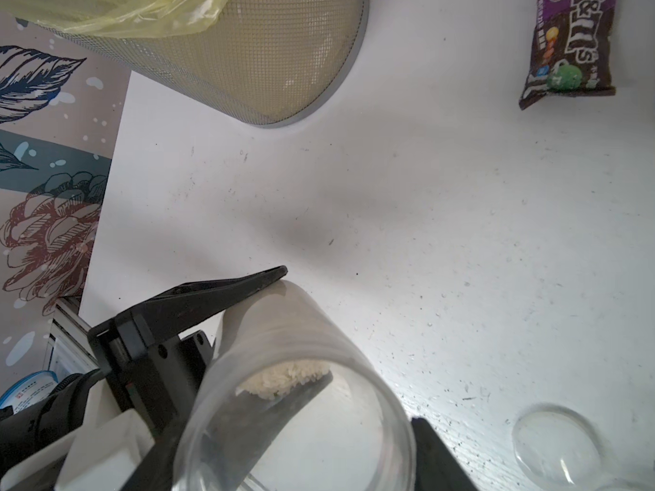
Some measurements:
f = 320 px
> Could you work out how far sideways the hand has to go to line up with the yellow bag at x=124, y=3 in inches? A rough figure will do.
Something like 4 inches left.
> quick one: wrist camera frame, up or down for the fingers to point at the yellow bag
The answer is up.
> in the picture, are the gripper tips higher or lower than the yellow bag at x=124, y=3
In the picture, the gripper tips appear lower than the yellow bag at x=124, y=3.
